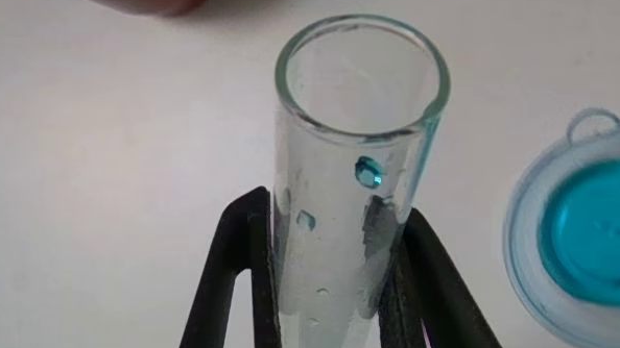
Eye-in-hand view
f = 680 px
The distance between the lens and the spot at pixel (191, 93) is 34.9 centimeters.
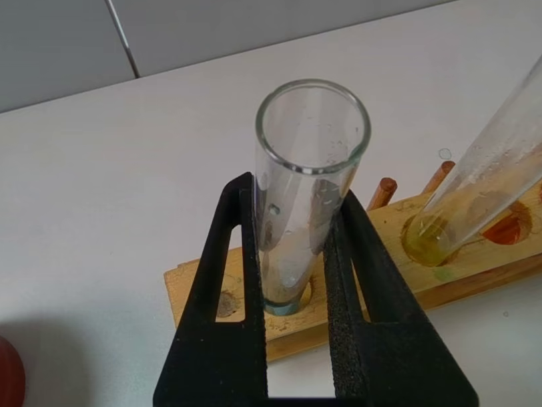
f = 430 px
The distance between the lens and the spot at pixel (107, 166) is 28.7 centimeters.
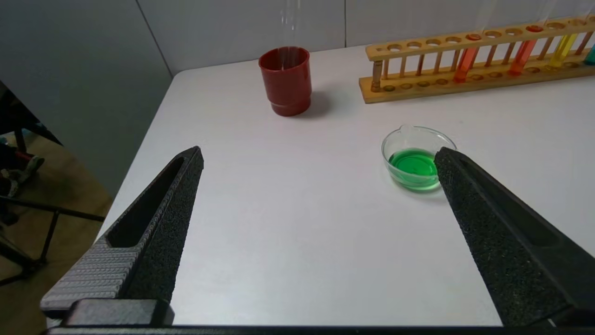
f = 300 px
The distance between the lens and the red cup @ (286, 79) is 45.9 centimeters.
